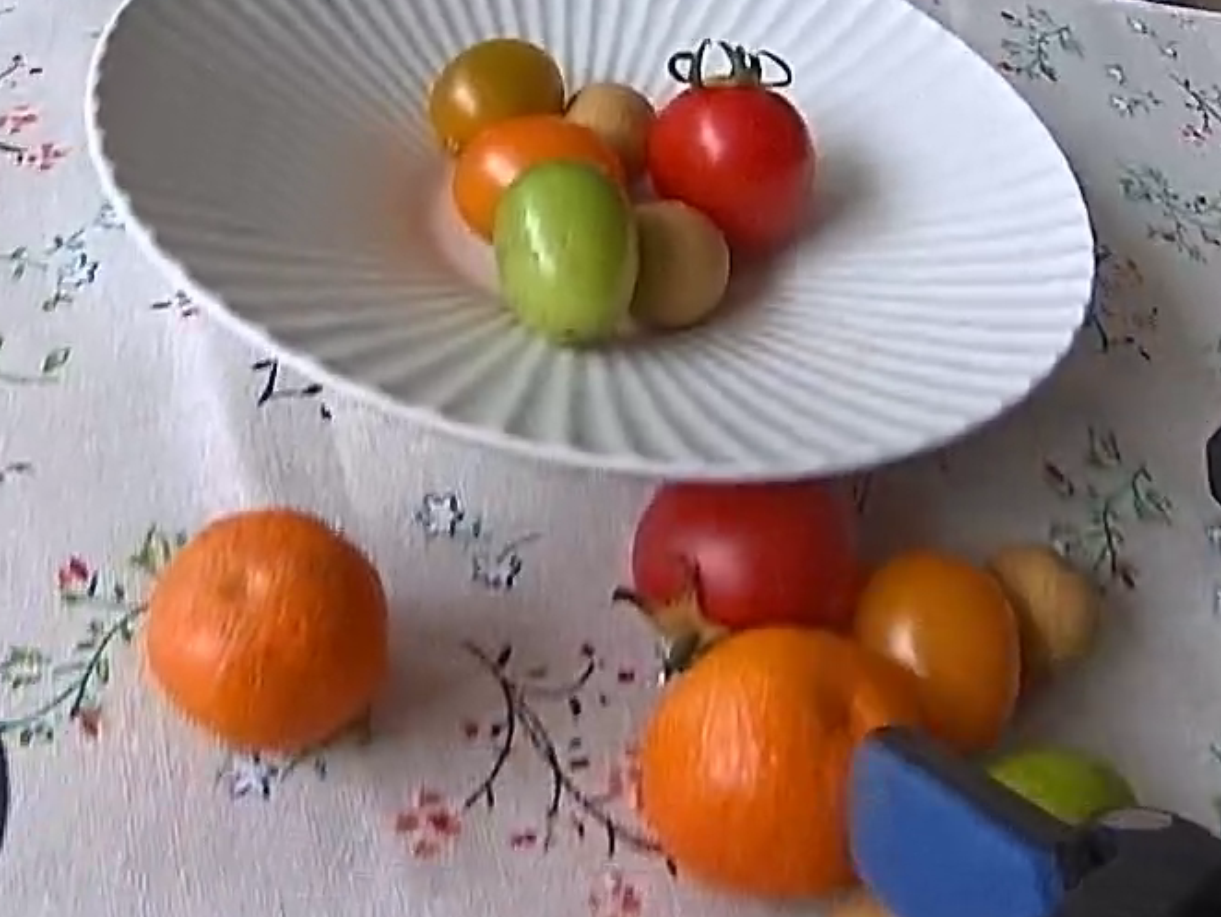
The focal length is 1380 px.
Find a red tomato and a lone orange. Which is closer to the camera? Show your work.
Red tomato: at (729, 166), depth ≈ 27.0 cm
Lone orange: at (268, 628), depth ≈ 19.1 cm
Comparison: 19.1 < 27.0
Closer to the camera: lone orange
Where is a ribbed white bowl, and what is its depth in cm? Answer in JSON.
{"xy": [286, 21], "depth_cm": 29.8}
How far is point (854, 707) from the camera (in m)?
0.18
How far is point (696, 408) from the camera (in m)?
0.23
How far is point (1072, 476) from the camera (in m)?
0.27
